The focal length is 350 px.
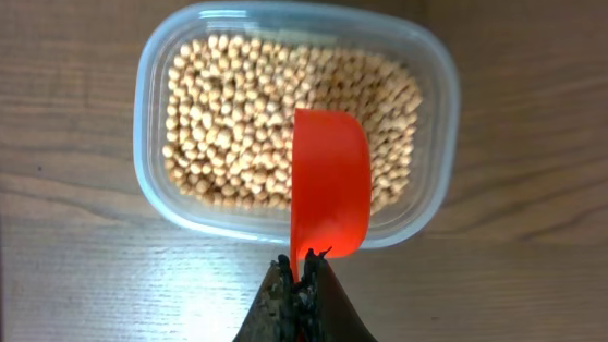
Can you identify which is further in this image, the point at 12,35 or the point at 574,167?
the point at 574,167

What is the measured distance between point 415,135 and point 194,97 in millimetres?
124

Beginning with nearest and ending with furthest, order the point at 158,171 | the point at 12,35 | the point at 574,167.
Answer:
the point at 158,171 < the point at 12,35 < the point at 574,167

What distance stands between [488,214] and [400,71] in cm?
13.6

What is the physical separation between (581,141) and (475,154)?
7.6cm

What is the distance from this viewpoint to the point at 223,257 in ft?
0.846

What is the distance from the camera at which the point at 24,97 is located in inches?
9.21

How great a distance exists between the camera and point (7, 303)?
256 mm

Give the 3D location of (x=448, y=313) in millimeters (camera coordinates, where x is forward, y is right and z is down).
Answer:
(273, 109, 107)

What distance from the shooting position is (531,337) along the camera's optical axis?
0.279 m

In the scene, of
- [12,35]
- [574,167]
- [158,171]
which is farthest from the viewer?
[574,167]

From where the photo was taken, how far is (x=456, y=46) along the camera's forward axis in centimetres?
24.3

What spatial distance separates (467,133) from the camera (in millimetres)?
252

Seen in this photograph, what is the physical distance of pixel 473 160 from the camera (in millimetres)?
256

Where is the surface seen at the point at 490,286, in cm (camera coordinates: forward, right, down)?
(27.1, 13.9, 8.7)

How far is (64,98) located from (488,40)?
0.967 feet

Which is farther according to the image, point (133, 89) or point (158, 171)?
point (133, 89)

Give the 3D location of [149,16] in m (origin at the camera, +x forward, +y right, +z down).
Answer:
(0.230, -0.104, -0.104)

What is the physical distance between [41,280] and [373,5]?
30.9cm

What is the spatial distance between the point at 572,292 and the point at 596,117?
0.131 metres

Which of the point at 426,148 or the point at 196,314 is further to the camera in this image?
the point at 196,314

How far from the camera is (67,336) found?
26.2 centimetres

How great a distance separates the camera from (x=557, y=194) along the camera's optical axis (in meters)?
0.263
